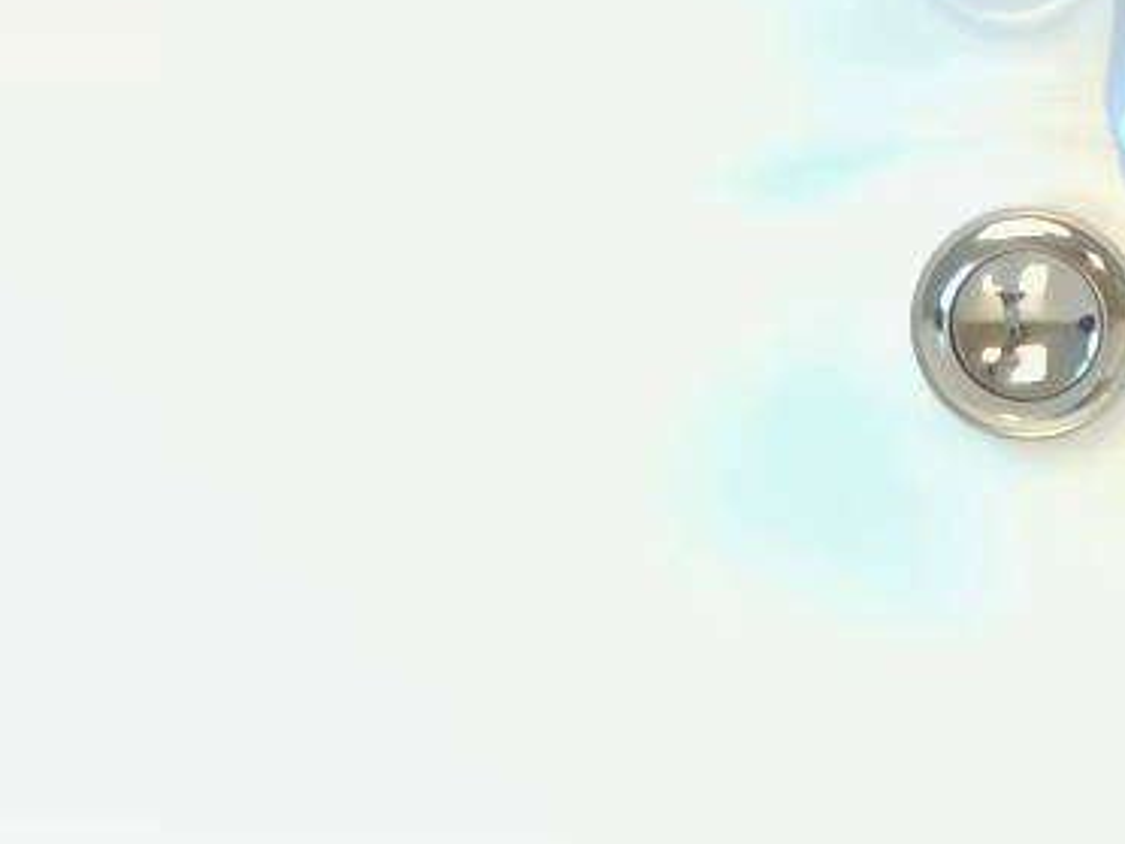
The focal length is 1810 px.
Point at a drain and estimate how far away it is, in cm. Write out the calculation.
Location: (1029, 325)
Edges: (1025, 210), (1025, 437)
Apparent size = 437 − 210 = 227 px
Actual size ≈ 6.3 cm
Distance = focal length × actual size ÷ apparent size = 1810 × 6.3 ÷ 227 = 50.2 cm
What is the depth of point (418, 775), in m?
0.492
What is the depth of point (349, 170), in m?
0.510
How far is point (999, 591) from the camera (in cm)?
48.9
